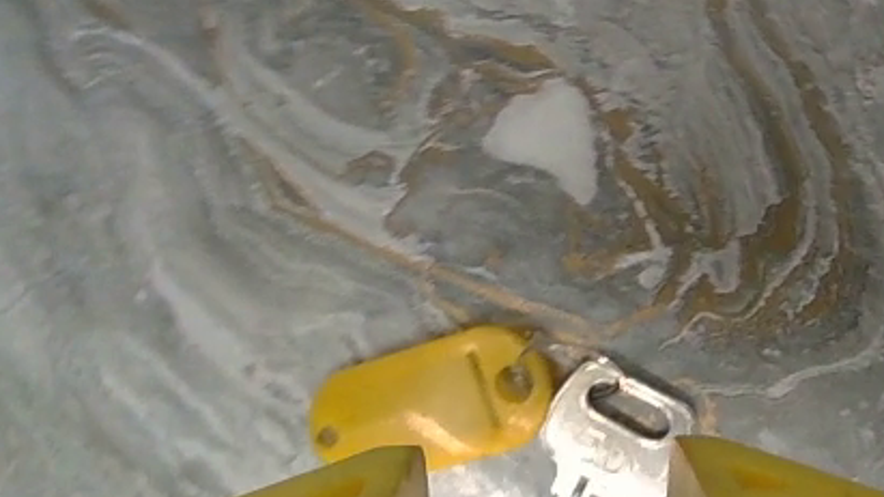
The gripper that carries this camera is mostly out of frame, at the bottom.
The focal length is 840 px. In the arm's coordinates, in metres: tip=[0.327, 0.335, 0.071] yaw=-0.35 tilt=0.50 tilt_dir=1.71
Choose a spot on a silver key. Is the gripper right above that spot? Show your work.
Silver key: pixel (611, 465)
Spot straight below the gripper: (624, 370)
Error right in the picture ≈ -0.002 m
Error up in the picture ≈ -0.017 m
Picture right, in the arm's axes = (cos(yaw), sin(yaw)) = (cos(-0.35), sin(-0.35)) = (0.939, -0.343)
Picture up, in the arm's axes = (-sin(yaw), cos(yaw)) = (0.343, 0.939)
Move = error right × picture right + error up × picture up = -0.002 × (0.939, -0.343) + (-0.017) × (0.343, 0.939) = (-0.008, -0.015) m
Goal = tip + move = (0.327, 0.335) + (-0.008, -0.015) = (0.319, 0.320) m
Distance to move = √((-0.008)² + (-0.015)²) = 0.017 m
Lined up (within 0.02 m)? 0.017 < 0.02, so yes
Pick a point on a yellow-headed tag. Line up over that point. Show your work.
Yellow-headed tag: pixel (463, 394)
Spot straight below the gripper: (624, 370)
Error right in the picture ≈ -0.027 m
Error up in the picture ≈ -0.005 m
Picture right, in the arm's axes = (cos(yaw), sin(yaw)) = (cos(-0.35), sin(-0.35)) = (0.939, -0.343)
Picture up, in the arm's axes = (-sin(yaw), cos(yaw)) = (0.343, 0.939)
Move = error right × picture right + error up × picture up = -0.027 × (0.939, -0.343) + (-0.005) × (0.343, 0.939) = (-0.027, 0.005) m
Goal = tip + move = (0.327, 0.335) + (-0.027, 0.005) = (0.300, 0.340) m
Distance to move = √((-0.027)² + 0.005²) = 0.027 m
Already lined up (within 0.02 m)? 0.027 ≥ 0.02, so no
